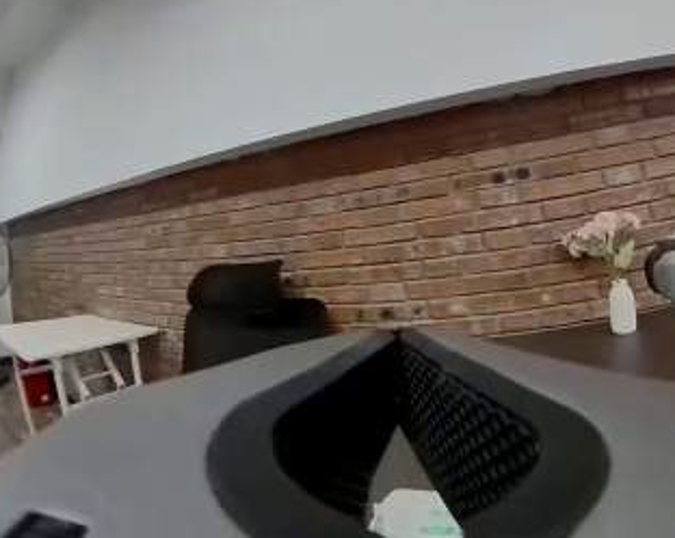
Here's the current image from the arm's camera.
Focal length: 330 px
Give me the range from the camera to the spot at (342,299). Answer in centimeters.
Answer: Approx. 110.2 cm
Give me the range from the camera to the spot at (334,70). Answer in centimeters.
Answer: Approx. 87.1 cm
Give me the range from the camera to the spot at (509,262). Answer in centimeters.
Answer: Approx. 85.4 cm
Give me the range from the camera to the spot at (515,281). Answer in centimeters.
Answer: Approx. 85.3 cm
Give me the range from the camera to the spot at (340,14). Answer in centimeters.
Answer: Approx. 83.5 cm
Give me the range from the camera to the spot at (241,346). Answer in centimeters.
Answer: Approx. 107.8 cm
